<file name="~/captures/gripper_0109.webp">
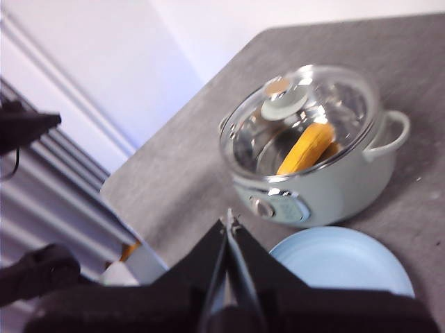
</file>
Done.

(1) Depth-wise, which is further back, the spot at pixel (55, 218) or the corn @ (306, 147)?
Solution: That would be the spot at pixel (55, 218).
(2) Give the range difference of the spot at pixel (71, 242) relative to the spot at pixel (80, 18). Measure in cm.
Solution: It's 30.6 centimeters farther away.
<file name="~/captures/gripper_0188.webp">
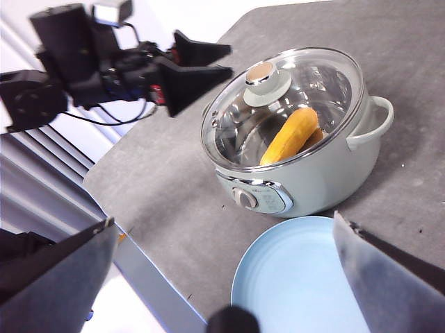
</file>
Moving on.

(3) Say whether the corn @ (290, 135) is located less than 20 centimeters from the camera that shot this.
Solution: No
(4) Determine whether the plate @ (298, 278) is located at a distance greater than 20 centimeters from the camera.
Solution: No
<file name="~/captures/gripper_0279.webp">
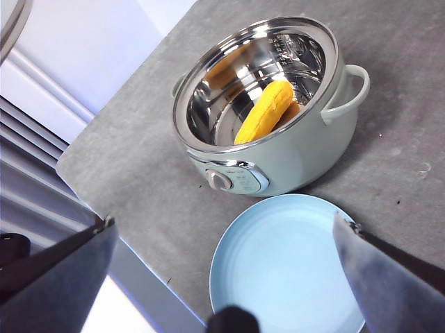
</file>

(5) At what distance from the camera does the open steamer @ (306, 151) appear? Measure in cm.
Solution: Looks like 37.5 centimeters.
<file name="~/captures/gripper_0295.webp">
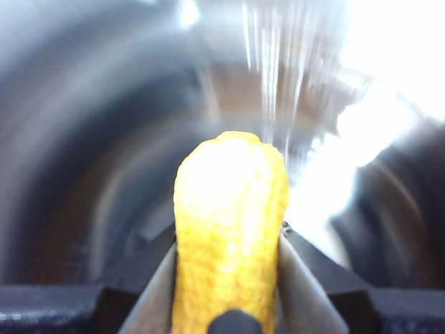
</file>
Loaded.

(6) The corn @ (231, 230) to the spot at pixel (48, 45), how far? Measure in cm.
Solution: Approximately 10.7 centimeters.
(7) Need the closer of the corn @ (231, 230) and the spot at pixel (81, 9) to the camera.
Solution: It looks like the corn @ (231, 230) is nearer.
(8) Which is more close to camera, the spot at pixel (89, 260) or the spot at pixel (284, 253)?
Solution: The spot at pixel (284, 253) is in front.
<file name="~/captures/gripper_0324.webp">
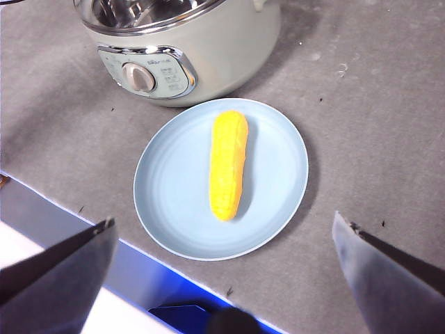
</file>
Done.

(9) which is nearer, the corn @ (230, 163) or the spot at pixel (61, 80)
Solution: It's the corn @ (230, 163).
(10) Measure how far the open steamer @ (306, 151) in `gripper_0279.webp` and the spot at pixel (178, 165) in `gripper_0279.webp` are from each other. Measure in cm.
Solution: Straight line: 30.0 centimeters.
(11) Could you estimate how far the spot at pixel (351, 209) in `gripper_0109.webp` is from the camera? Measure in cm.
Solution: Looks like 43.0 centimeters.
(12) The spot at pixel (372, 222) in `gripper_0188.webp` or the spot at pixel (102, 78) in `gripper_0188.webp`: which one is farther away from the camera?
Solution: That would be the spot at pixel (372, 222) in `gripper_0188.webp`.
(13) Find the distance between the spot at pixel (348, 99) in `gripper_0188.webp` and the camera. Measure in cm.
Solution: Roughly 41.7 centimeters.
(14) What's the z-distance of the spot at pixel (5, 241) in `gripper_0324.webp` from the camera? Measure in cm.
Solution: Roughly 41.7 centimeters from the viewpoint.
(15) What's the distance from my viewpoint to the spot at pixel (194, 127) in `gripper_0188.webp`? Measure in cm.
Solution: Its depth is about 77.6 centimeters.
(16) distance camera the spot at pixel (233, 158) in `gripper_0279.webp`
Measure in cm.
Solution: I'd say 37.4 centimeters.
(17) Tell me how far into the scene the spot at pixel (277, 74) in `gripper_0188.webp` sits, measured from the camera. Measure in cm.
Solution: 40.7 centimeters or so.
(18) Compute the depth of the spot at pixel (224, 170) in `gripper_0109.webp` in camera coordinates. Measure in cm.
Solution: Roughly 68.9 centimeters.
